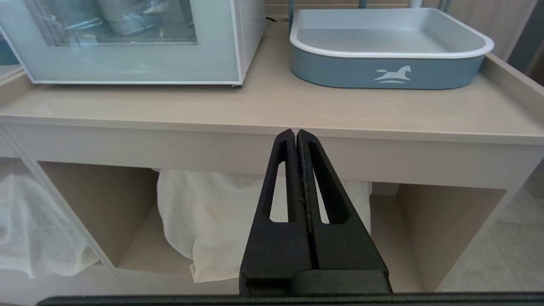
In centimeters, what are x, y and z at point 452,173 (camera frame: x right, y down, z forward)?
(27.2, 3.3, 41.8)

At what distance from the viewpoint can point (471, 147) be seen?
382 millimetres

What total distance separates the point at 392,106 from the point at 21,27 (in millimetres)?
590

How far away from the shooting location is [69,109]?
0.437 m

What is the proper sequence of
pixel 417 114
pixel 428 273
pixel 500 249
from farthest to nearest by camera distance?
1. pixel 500 249
2. pixel 428 273
3. pixel 417 114

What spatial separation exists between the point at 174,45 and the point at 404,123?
0.363m

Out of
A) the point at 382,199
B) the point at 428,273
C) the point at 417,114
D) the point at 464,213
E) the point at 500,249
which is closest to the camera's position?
the point at 417,114

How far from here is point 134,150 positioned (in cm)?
44.9

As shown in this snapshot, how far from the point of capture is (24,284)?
886mm

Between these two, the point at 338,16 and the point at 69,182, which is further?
the point at 338,16

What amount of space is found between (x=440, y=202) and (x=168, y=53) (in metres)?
0.660

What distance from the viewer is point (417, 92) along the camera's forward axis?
45.1 centimetres

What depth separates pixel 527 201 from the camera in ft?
4.556

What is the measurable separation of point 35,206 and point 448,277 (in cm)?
105.7

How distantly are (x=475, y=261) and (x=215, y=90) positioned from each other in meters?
1.275

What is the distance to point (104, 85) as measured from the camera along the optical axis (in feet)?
1.641

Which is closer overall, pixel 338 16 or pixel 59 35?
pixel 59 35

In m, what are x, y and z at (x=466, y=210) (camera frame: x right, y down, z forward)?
(0.387, 0.117, 0.551)

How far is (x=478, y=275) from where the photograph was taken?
111.7 centimetres

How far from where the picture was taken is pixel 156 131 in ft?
1.371

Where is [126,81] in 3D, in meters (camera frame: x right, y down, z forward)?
(-0.252, -0.121, 0.470)

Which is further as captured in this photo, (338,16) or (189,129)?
(338,16)

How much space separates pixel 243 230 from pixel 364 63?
0.467m
